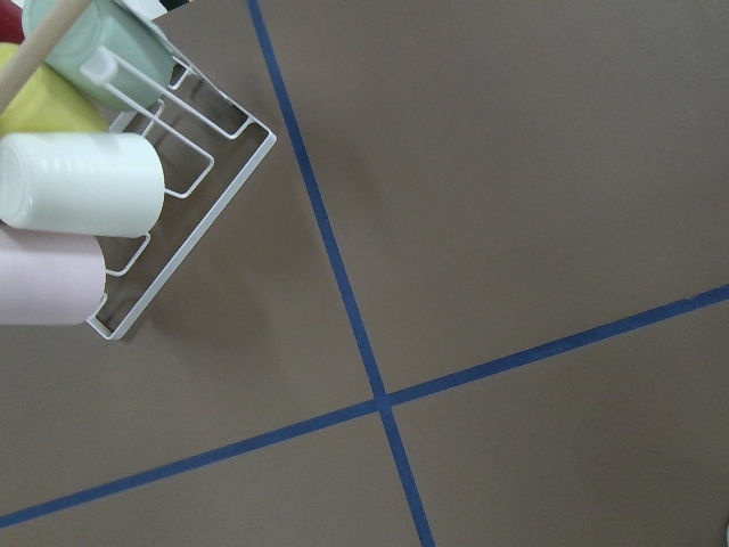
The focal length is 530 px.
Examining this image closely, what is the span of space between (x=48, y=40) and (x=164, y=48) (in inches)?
3.95

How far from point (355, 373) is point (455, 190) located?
16.2 cm

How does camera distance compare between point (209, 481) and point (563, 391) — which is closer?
point (563, 391)

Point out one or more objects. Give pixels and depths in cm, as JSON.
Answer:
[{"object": "cup rack", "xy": [259, 152], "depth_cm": 44.2}]

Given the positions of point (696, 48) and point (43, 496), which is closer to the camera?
point (696, 48)

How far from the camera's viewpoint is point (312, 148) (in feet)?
1.430

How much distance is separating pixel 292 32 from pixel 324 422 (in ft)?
1.063

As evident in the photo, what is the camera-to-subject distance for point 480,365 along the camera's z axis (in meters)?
0.398

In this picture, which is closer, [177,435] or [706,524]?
[706,524]

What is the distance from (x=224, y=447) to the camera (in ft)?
1.390

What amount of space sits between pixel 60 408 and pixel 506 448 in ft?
1.207

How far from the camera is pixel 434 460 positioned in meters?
0.396

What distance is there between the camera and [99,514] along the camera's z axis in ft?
1.426

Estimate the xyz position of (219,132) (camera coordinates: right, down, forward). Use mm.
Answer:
(-122, -120, 444)

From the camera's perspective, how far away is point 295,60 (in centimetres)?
44.6

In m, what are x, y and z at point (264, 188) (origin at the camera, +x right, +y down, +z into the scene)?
(-0.083, -0.073, 0.439)

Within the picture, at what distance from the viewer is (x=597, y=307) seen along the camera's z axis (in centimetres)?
38.9

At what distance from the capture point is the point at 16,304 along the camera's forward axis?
301mm
